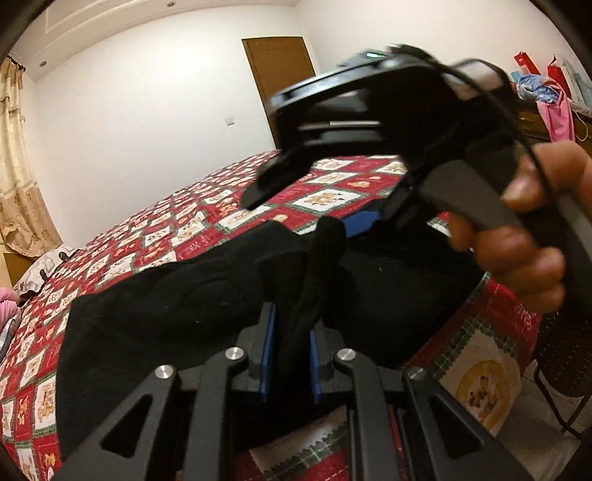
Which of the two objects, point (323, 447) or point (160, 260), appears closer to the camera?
point (323, 447)

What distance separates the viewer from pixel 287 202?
36.5 centimetres

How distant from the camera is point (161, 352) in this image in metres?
0.132

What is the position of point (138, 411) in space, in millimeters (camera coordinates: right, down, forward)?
(-48, 52, 43)

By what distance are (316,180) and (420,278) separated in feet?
1.159

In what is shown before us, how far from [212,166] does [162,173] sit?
1.706ft

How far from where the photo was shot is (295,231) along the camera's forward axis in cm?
26.4

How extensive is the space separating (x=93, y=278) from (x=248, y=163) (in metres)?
0.970

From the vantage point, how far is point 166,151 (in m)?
1.861

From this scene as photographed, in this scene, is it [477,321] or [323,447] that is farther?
[477,321]

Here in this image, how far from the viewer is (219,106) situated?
203.4cm

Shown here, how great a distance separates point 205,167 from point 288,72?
1531 mm

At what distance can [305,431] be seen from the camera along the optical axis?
0.296ft

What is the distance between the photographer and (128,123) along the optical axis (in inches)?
61.62

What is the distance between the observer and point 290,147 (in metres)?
0.110

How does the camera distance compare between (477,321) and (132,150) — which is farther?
(132,150)

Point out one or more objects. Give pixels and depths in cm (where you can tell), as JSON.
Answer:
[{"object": "dark chair", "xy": [565, 371]}, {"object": "brown door", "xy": [282, 73], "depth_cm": 222.2}]

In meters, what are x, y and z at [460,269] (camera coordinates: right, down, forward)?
(0.121, 0.020, 0.138)
